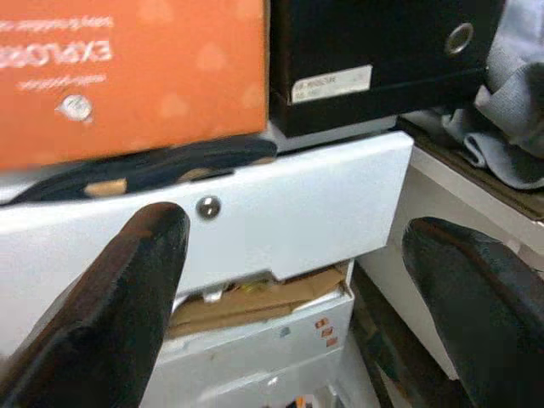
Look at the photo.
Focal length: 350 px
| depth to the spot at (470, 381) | 2.9 inches |
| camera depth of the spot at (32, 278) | 10.8 inches |
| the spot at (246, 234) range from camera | 12.5 inches |
